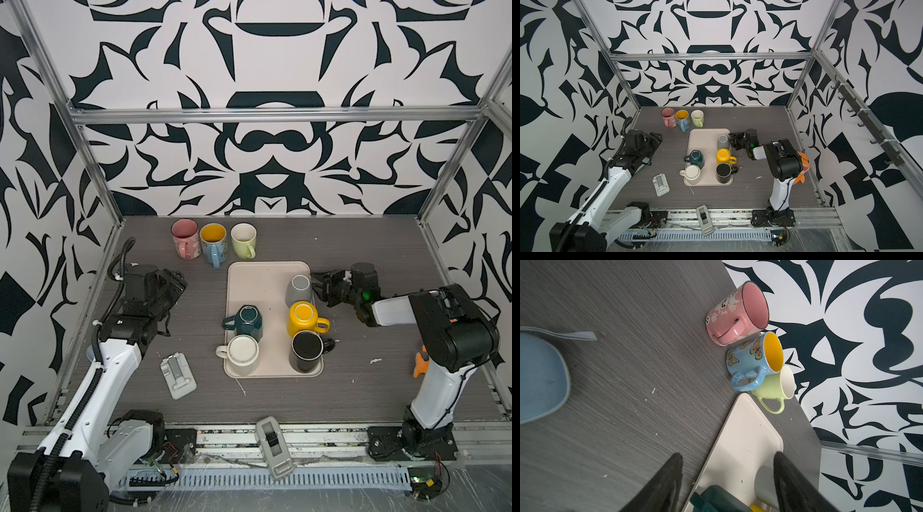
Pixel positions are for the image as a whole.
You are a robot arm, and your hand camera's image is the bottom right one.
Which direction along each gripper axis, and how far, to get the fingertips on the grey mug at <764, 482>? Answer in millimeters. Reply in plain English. In gripper coordinates, the offset from the fingertips to the grey mug at <764, 482> is 101 mm to the right, 304 mm down and 156 mm forward.
